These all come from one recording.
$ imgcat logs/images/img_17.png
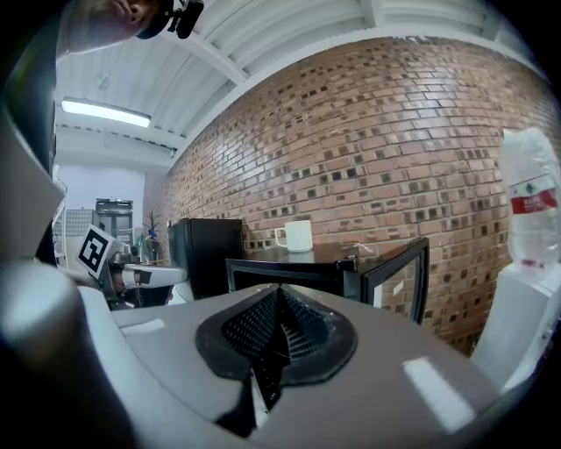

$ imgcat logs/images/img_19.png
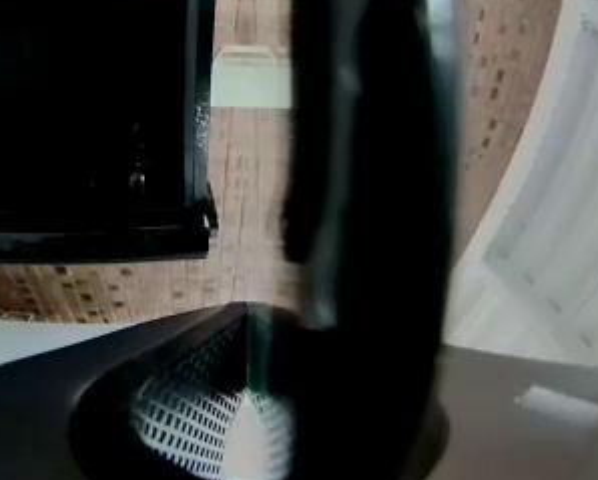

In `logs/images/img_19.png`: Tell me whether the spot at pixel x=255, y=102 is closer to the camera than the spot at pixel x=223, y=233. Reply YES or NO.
YES

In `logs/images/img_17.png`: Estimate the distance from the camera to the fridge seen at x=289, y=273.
roughly 11.1 inches

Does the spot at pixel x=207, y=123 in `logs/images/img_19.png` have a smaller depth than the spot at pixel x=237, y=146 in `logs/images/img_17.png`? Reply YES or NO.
YES

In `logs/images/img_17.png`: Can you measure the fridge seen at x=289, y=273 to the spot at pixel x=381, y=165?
roughly 23.8 inches

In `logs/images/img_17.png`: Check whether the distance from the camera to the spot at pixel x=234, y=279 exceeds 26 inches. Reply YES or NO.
NO

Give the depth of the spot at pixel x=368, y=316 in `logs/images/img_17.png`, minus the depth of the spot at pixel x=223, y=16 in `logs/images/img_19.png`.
-19.7 inches

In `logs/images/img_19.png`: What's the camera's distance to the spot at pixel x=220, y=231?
roughly 38.8 inches

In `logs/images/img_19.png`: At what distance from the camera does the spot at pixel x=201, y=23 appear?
roughly 10.5 inches

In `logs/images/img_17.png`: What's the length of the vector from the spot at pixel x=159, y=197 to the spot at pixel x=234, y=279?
roughly 126.9 inches

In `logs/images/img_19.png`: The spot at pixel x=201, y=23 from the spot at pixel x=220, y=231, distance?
roughly 30.2 inches

